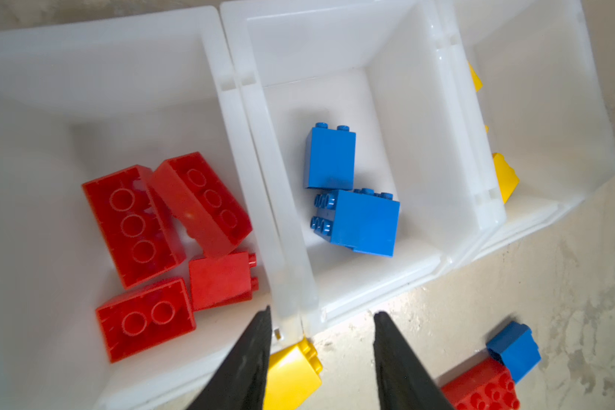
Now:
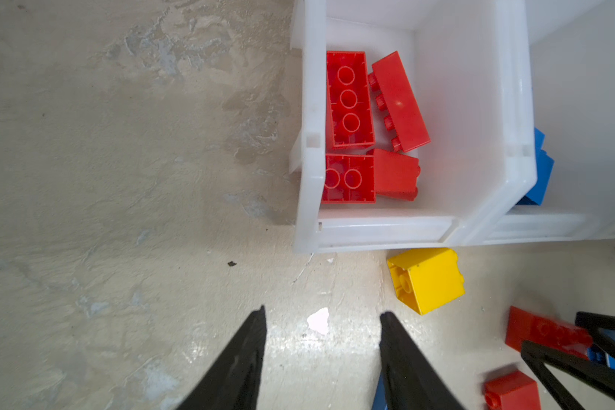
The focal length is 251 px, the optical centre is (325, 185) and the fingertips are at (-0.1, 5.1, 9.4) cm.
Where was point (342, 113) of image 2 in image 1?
[128, 245]
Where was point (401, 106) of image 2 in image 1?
[192, 217]
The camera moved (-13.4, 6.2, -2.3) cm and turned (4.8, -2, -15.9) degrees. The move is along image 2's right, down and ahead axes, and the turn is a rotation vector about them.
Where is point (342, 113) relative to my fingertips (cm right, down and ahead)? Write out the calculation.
Same point in image 1: (128, 245)
Lens distortion: small
With the camera's turn undone = (128, 245) rotated by (-4.8, 2, 15.9) degrees = (128, 210)
Shift in x = 128 - 342 = -214 px
Pixels from centre = 128 - 325 = -197 px
Depth = (focal length × move right - pixels from centre × move ahead) / shift = (251 × (-13.4) - (-197) × (-2.3)) / (-214) = (-3363.4 - 453.1) / (-214) = -3816.5 / (-214) = 17.8 cm
Right of the camera ≈ 1.2 cm
Down from the camera ≈ -4.8 cm
Offset = (right, down, depth) - fingertips = (1.2, -4.8, 17.8) - (-0.1, 5.1, 9.4) = (1.3, -9.9, 8.4) cm
Between the fingers? no
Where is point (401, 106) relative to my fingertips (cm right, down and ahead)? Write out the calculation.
Same point in image 1: (192, 217)
Lens distortion: small
With the camera's turn undone = (192, 217) rotated by (-4.8, 2, 15.9) degrees = (195, 201)
Shift in x = 195 - 401 = -206 px
Pixels from centre = 195 - 325 = -130 px
Depth = (focal length × move right - pixels from centre × move ahead) / shift = (251 × (-13.4) - (-130) × (-2.3)) / (-206) = (-3363.4 - 299) / (-206) = -3662.4 / (-206) = 17.8 cm
Right of the camera ≈ 5.4 cm
Down from the camera ≈ -5.2 cm
Offset = (right, down, depth) - fingertips = (5.4, -5.2, 17.8) - (-0.1, 5.1, 9.4) = (5.5, -10.3, 8.4) cm
Between the fingers? no
